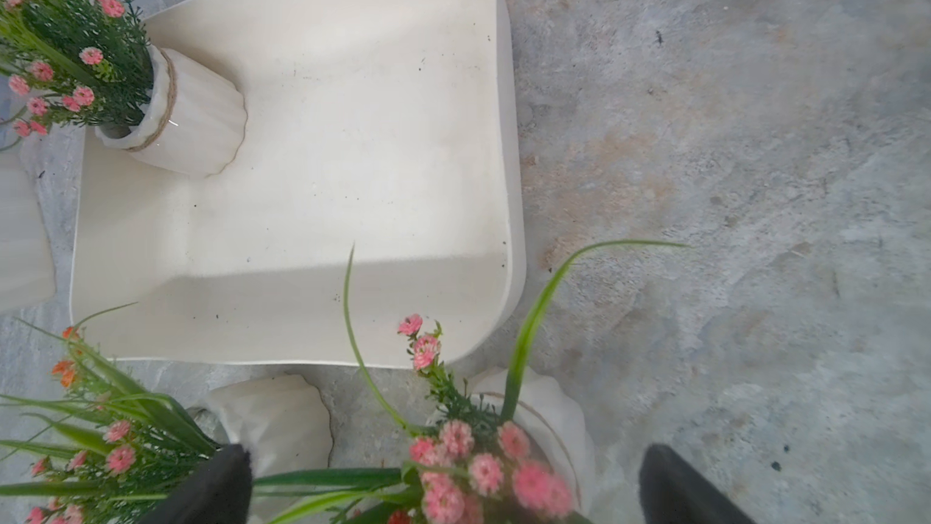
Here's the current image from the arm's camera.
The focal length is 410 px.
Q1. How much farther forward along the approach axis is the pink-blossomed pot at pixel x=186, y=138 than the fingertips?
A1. About 26.7 centimetres.

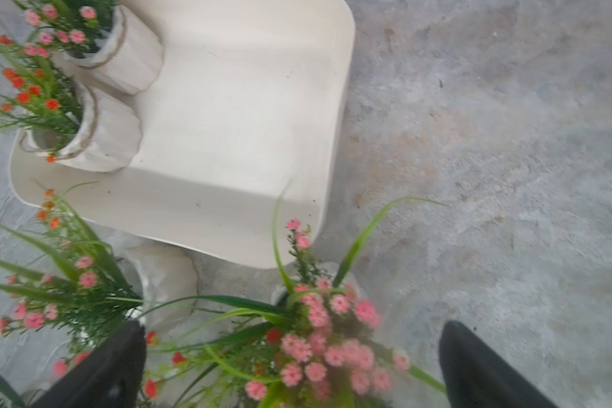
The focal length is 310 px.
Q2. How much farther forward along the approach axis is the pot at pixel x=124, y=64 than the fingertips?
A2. About 30.7 centimetres.

